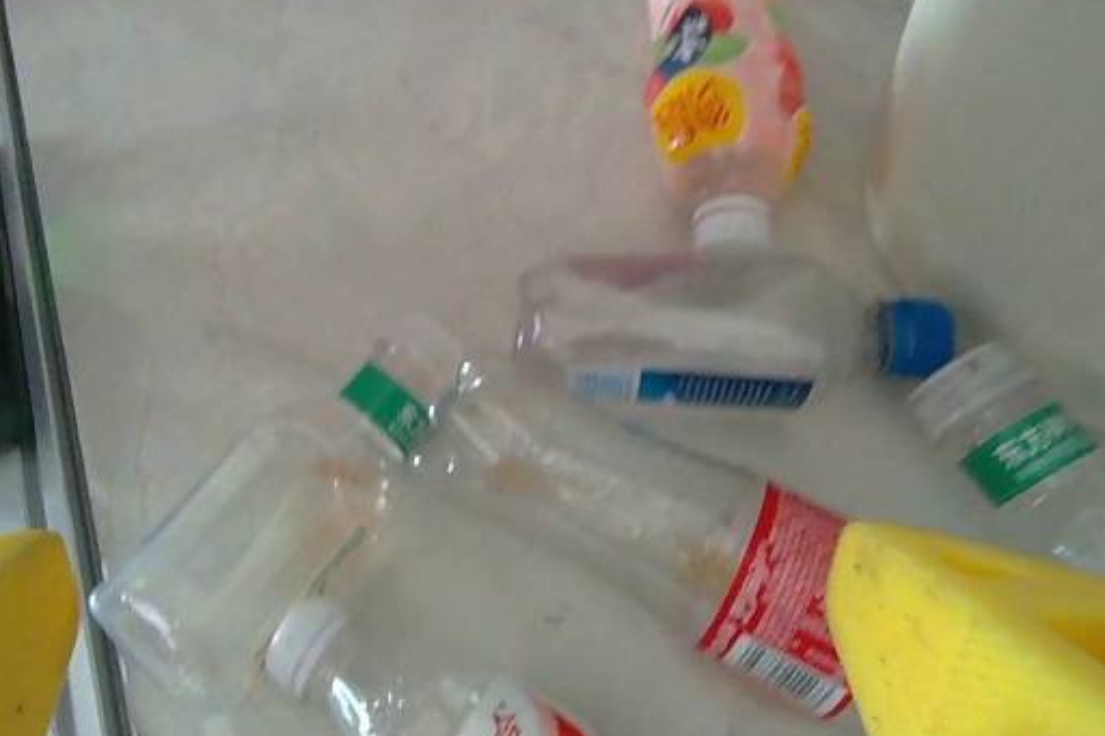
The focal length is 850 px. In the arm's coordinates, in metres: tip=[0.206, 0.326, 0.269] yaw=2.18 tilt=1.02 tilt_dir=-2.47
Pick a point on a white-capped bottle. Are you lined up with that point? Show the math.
White-capped bottle: at (1058, 482)
Where the gripper would land if it went straight down: (519, 707)
Offset right in the image ≈ 0.182 m
Offset up in the image ≈ 0.063 m
Image right, in the arm's axes = (cos(yaw), sin(yaw)) = (cos(2.18), sin(2.18)) = (-0.572, 0.820)
Image up, in the arm's axes = (-sin(yaw), cos(yaw)) = (-0.820, -0.572)
Move = offset right × image right + offset up × image up = 0.182 × (-0.572, 0.820) + 0.063 × (-0.820, -0.572) = (-0.156, 0.113) m
New position = tip + move = (0.206, 0.326) + (-0.156, 0.113) = (0.050, 0.439) m
Distance to move = √((-0.156)² + 0.113²) = 0.193 m
Lined up (within 0.02 m)? 0.193 ≥ 0.02, so no
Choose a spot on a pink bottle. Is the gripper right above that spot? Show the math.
Pink bottle: at (728, 93)
Where the gripper would land if it went straight down: (519, 707)
Offset right in the image ≈ 0.099 m
Offset up in the image ≈ 0.222 m
Image right, in the arm's axes = (cos(yaw), sin(yaw)) = (cos(2.18), sin(2.18)) = (-0.572, 0.820)
Image up, in the arm's axes = (-sin(yaw), cos(yaw)) = (-0.820, -0.572)
Move = offset right × image right + offset up × image up = 0.099 × (-0.572, 0.820) + 0.222 × (-0.820, -0.572) = (-0.239, -0.046) m
New position = tip + move = (0.206, 0.326) + (-0.239, -0.046) = (-0.033, 0.280) m
Distance to move = √((-0.239)² + (-0.046)²) = 0.243 m
Lined up (within 0.02 m)? 0.243 ≥ 0.02, so no
